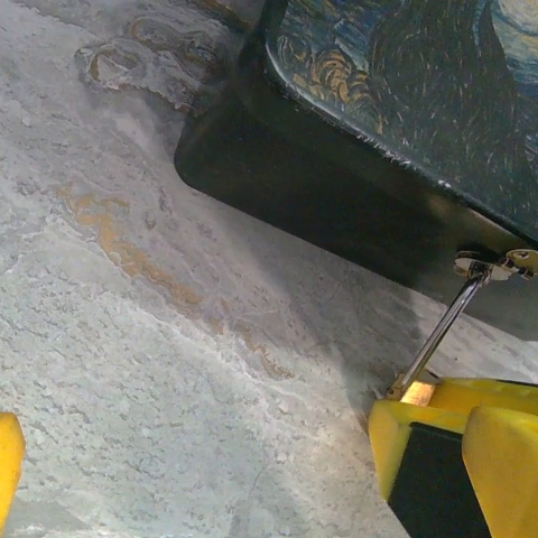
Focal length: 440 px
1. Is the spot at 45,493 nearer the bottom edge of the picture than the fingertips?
Yes.
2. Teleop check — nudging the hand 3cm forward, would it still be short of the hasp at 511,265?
Yes.
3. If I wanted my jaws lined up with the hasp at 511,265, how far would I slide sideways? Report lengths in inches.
Close to 3.8in right.
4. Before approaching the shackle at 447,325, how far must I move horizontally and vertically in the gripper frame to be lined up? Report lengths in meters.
Move 0.087m right and 0.028m down.
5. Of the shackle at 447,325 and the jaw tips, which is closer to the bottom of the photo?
The jaw tips are nearer the bottom of the photo than the shackle at 447,325.
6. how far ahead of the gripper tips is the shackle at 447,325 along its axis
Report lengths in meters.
Looks like 0.087m.
